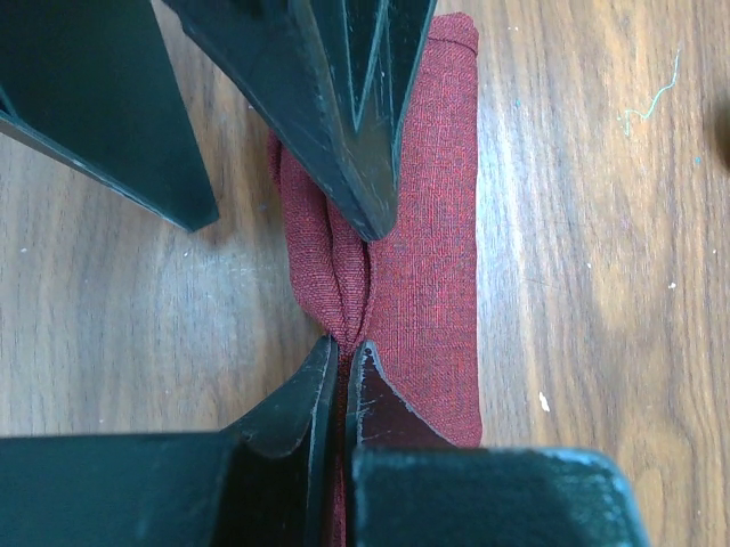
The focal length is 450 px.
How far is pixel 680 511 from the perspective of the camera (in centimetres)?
21.0

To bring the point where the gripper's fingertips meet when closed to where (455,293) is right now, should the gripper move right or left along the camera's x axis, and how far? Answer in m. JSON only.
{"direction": "right", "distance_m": 0.039}

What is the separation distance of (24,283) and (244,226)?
84mm

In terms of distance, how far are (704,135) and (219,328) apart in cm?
25.2

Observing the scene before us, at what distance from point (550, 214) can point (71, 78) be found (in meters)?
0.185

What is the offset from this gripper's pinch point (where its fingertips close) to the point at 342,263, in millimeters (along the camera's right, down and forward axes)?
(-1, -29, -11)

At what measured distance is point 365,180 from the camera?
0.322 ft

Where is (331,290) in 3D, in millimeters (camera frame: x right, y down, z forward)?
(-13, 4, 136)

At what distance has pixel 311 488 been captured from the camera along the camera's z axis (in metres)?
0.057

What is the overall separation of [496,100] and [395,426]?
173mm

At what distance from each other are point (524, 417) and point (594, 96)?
157 mm

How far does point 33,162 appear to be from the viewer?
168 millimetres

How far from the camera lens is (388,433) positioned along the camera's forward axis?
76 mm

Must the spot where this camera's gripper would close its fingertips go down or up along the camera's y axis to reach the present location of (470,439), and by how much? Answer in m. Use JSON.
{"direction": "down", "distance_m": 0.039}

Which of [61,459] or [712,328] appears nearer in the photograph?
[61,459]

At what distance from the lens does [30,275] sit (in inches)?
6.52

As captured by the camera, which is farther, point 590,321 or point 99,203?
point 590,321

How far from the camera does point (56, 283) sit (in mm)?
167

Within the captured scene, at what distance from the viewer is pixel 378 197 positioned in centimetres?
10.6

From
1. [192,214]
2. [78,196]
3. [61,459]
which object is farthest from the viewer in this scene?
[78,196]

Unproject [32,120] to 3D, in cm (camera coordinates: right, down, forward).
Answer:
(-7.5, -3.5, 9.7)

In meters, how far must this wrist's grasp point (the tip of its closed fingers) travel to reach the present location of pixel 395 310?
0.021

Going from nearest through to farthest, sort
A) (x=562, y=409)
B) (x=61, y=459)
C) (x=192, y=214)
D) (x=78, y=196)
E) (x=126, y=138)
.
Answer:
(x=61, y=459) < (x=126, y=138) < (x=192, y=214) < (x=78, y=196) < (x=562, y=409)

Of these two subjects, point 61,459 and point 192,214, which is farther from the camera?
point 192,214

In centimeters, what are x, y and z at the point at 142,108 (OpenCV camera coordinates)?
(-6.5, -4.7, 12.3)

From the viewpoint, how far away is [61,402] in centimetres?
16.5

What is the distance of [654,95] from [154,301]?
9.90 inches
